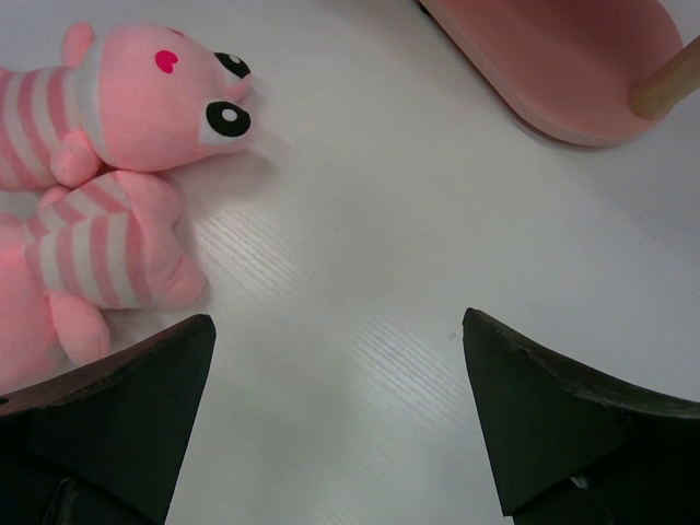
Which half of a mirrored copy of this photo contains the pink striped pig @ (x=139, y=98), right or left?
right
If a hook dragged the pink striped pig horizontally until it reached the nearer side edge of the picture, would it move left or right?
left
